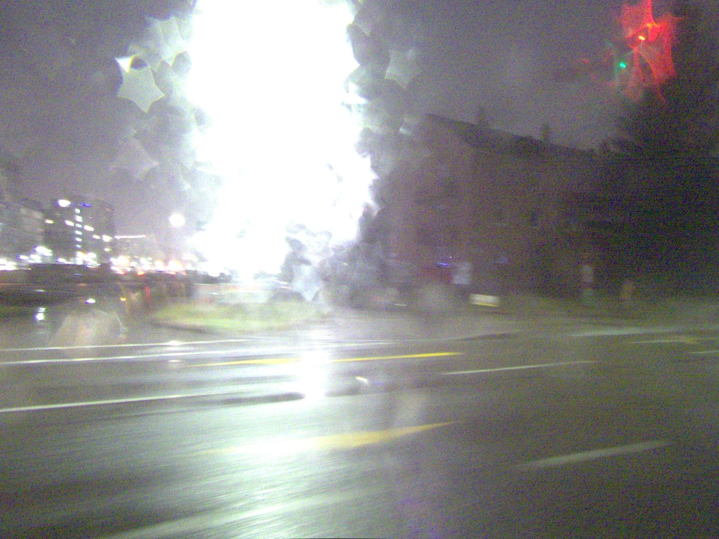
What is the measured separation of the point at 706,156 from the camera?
29.3m

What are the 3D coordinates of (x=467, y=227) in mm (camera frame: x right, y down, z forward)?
(7040, -2623, 29346)

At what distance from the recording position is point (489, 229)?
30.1 meters

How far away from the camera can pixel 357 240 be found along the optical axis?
5976 cm

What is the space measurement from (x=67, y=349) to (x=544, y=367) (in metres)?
9.12

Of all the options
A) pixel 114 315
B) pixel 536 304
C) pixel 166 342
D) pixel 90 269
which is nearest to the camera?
pixel 166 342

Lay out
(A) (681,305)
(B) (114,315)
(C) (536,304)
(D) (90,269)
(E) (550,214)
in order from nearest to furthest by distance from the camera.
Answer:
(B) (114,315) → (C) (536,304) → (A) (681,305) → (E) (550,214) → (D) (90,269)

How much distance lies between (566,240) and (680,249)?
7.76 m

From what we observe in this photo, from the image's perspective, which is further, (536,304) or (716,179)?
(716,179)

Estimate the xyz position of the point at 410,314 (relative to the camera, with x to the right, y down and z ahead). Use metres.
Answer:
(1.92, 1.61, 16.74)

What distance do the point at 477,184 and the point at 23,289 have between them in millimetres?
28018

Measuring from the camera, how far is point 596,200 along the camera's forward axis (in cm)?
3150

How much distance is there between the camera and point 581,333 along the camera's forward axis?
12202 millimetres

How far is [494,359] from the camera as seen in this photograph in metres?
8.05

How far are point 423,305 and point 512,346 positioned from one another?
10.3 m

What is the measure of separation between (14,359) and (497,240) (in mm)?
27934

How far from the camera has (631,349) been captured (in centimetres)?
920

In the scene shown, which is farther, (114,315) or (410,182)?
(410,182)

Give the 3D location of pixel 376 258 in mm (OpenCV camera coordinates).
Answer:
(2151, -1407, 57417)

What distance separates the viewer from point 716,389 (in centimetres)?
629

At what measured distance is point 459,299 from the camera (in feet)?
63.4

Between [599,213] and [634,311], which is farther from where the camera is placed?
[599,213]

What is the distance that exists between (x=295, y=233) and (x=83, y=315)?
30.3 feet
